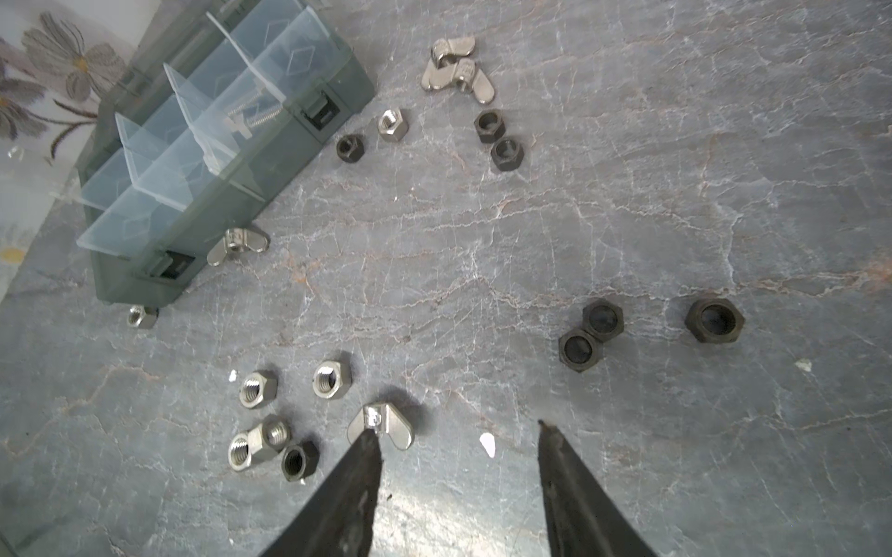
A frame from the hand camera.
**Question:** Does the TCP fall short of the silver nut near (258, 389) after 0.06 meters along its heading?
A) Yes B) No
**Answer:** A

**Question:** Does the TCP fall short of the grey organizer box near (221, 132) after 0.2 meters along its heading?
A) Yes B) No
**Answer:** A

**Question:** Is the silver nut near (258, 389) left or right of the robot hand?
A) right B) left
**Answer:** B

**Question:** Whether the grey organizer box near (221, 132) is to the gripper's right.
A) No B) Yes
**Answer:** A

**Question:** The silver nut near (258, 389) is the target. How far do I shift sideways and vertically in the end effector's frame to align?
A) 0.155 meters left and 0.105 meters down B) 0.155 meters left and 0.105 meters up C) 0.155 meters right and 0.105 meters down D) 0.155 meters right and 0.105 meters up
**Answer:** A

